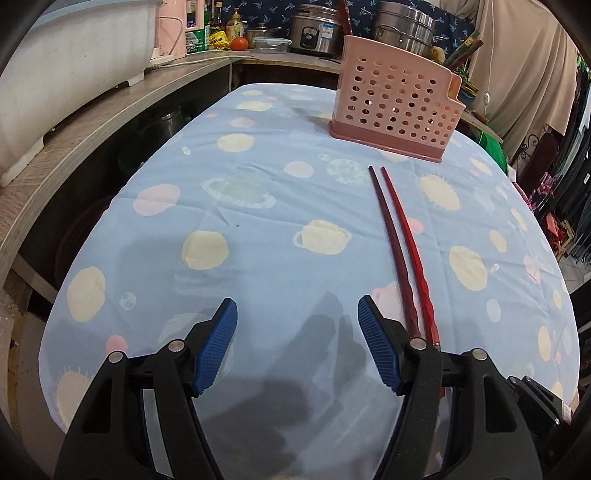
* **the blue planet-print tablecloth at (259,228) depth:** 6.8 in
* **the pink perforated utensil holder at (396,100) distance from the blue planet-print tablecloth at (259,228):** 9.5 in
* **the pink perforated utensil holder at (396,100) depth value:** 9.2 in
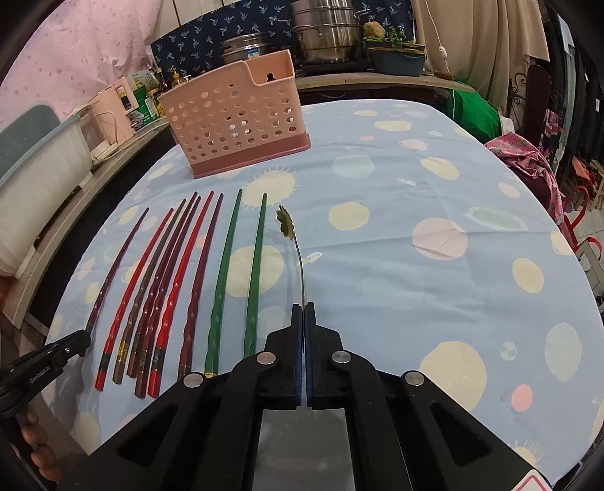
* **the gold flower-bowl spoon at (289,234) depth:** 7.7 in
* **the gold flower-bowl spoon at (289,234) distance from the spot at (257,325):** 3.2 in
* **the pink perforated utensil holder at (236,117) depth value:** 10.1 in
